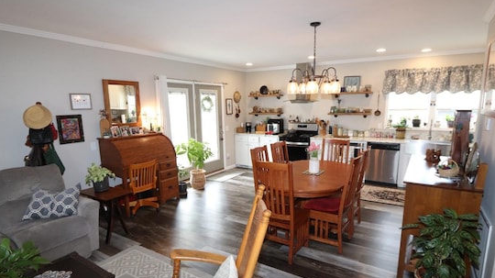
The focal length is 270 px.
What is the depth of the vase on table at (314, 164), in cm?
326.0
